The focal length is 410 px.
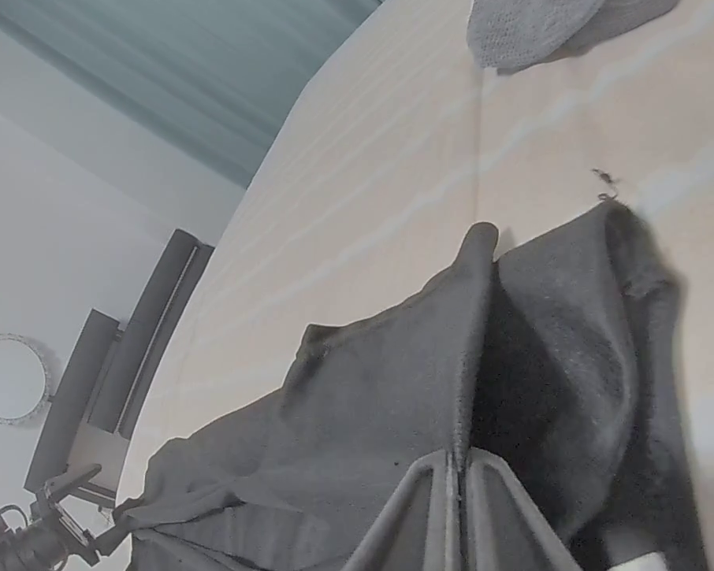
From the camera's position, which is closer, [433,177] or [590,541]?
[590,541]

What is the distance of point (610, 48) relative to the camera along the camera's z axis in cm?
15.5

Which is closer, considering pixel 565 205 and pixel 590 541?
pixel 590 541

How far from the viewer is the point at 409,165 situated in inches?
11.27

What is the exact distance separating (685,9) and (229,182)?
287.8cm

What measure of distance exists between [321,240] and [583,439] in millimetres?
305

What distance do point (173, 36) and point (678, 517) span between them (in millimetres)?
2436

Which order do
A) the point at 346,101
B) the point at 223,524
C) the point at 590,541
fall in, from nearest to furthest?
1. the point at 590,541
2. the point at 223,524
3. the point at 346,101

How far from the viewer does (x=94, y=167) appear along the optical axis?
2.19m

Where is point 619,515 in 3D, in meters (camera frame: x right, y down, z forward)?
(0.061, 0.058, 0.079)

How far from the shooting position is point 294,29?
1618 mm

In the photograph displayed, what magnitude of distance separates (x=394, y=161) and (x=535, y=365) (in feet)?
0.78

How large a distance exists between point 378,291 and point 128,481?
79.6cm

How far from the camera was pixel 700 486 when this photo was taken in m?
0.07

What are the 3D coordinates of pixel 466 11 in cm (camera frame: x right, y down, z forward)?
(10.5, -29.1, 36.5)

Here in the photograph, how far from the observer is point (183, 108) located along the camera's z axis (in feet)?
7.57

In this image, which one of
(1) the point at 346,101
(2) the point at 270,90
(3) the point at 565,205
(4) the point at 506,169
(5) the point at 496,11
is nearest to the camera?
(3) the point at 565,205

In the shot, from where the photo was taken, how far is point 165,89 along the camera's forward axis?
219.6 cm

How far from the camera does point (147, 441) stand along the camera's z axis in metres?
0.72

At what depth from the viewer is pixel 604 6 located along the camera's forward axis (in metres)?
0.14

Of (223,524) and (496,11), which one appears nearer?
(496,11)

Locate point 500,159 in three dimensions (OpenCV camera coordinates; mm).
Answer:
(73, -65, 195)

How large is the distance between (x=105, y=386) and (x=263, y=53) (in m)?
1.85
